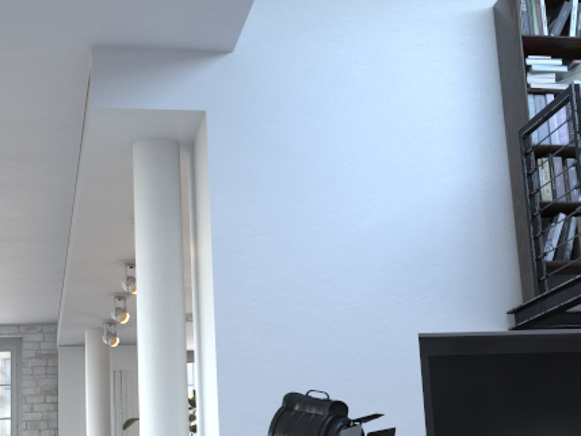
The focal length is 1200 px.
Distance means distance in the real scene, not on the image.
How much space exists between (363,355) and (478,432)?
706 millimetres

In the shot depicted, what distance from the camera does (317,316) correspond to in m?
5.62

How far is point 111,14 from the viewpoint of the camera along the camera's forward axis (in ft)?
17.8

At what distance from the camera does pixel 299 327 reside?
559cm

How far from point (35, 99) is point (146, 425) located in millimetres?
1840

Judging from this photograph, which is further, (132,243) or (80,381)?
(80,381)

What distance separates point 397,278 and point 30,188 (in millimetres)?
3127

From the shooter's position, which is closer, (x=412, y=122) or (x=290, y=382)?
(x=290, y=382)

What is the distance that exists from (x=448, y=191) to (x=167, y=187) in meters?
1.41

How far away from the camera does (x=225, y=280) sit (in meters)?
5.58

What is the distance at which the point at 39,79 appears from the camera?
612 centimetres

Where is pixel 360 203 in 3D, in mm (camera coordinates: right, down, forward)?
(343, -68, 5817)

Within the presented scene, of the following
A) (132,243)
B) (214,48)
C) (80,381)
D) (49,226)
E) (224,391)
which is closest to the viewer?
(224,391)

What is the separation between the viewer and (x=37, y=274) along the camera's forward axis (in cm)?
1033

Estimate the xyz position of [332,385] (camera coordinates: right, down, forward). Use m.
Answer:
(0.20, 0.78, 5.55)

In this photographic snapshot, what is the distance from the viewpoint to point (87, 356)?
11.2 m

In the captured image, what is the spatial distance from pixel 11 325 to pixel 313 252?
24.5 feet

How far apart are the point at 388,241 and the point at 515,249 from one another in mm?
661

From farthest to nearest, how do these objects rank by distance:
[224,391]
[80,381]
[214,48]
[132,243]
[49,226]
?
1. [80,381]
2. [49,226]
3. [132,243]
4. [214,48]
5. [224,391]

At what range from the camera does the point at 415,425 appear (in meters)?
5.58

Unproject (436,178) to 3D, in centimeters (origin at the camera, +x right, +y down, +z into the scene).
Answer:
(73, -20, 594)

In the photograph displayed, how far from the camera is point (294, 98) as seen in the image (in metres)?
5.89

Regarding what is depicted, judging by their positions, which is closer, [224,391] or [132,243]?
[224,391]
